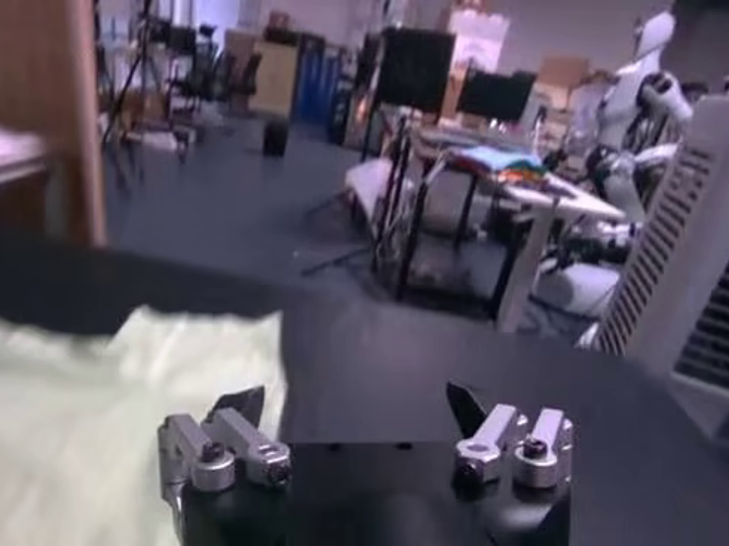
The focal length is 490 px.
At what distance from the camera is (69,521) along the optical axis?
0.28 meters

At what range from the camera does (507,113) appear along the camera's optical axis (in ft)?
12.18

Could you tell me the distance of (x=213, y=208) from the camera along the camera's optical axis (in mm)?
3497

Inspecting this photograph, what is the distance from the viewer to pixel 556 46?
21.112ft

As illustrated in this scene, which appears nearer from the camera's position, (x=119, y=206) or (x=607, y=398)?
(x=607, y=398)

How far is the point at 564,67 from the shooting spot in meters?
6.15

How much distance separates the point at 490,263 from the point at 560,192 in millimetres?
1728

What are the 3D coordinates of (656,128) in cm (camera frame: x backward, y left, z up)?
(-234.0, -134.5, 66.7)

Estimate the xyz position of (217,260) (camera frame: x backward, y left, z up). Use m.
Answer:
(-2.680, 0.822, 0.070)

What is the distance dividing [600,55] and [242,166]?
4.85 m

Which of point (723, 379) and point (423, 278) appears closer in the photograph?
point (723, 379)

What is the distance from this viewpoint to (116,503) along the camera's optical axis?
301 millimetres

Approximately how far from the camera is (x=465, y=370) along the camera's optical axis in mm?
532

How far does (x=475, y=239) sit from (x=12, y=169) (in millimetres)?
3148

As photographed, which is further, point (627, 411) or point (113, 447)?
point (627, 411)

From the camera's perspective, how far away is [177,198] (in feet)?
11.75

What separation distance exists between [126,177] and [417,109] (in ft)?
9.19

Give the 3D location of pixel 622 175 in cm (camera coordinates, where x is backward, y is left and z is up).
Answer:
(-224.9, -114.5, 43.2)

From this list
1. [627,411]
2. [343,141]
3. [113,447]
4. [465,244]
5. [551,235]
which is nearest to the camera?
[113,447]

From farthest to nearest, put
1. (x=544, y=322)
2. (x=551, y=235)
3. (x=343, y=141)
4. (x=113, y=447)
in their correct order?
(x=343, y=141) > (x=544, y=322) > (x=551, y=235) > (x=113, y=447)

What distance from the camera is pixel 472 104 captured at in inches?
148.19

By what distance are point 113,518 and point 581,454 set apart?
1.241ft

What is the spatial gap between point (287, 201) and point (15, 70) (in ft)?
8.89
